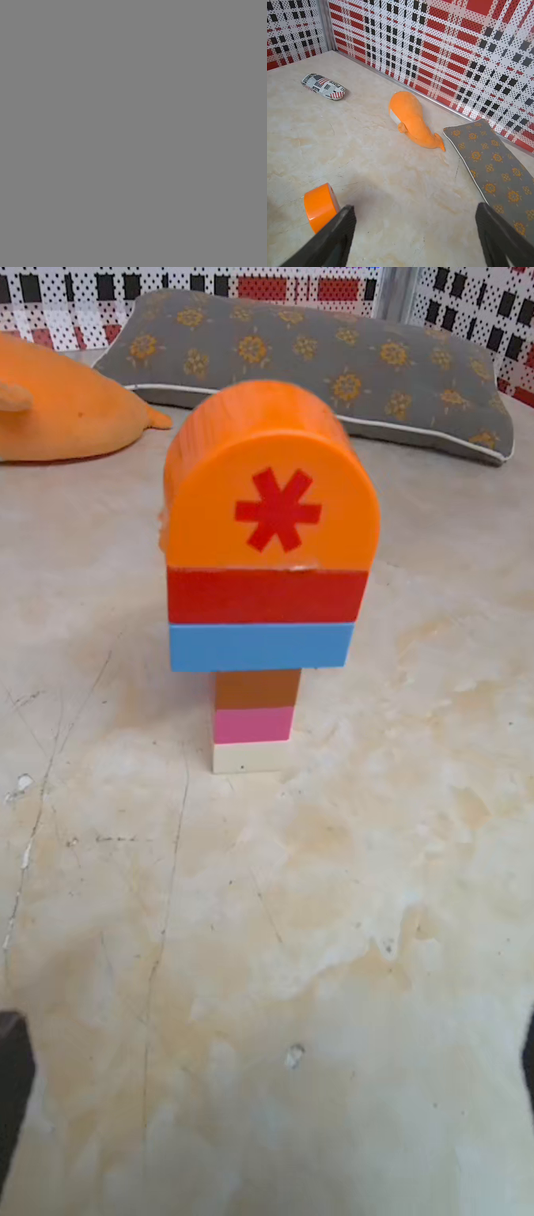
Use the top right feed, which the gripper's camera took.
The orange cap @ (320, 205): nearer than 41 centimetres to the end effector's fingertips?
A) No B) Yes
B)

